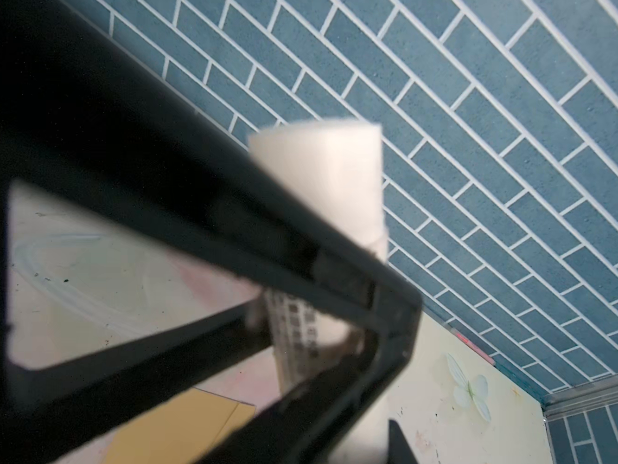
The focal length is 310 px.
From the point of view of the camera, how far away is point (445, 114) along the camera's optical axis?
1.371 feet

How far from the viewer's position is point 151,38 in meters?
0.518

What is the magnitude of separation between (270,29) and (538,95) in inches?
13.77

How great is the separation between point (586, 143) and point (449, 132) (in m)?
0.165

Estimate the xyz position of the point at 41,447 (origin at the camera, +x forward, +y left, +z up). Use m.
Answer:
(0.054, 0.044, -0.034)

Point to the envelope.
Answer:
[152,452]

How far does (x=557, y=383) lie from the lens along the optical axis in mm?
582

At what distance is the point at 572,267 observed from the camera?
45.3cm

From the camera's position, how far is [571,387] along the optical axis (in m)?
0.575

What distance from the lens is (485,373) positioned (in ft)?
1.797

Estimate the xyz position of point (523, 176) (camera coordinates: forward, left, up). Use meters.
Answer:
(0.418, -0.299, 0.072)

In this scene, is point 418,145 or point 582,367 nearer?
point 418,145

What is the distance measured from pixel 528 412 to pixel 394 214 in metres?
0.450

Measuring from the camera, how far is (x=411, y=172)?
0.474m

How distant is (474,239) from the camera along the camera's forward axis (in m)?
0.490

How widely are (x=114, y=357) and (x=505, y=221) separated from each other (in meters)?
0.521

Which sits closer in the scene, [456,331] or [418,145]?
[418,145]

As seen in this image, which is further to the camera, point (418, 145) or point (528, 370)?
point (528, 370)
